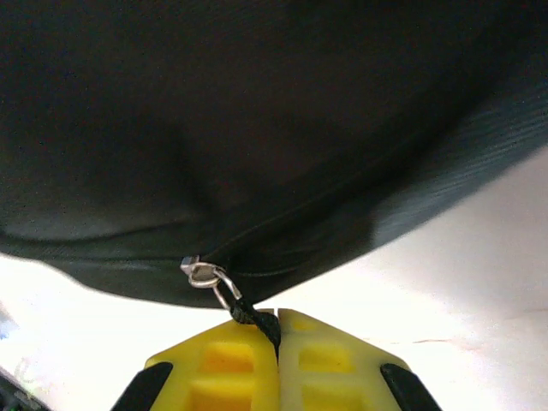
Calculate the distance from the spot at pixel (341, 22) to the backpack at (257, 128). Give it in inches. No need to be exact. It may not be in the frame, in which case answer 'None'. 2 inches
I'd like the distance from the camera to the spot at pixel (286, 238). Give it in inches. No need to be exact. 5 inches
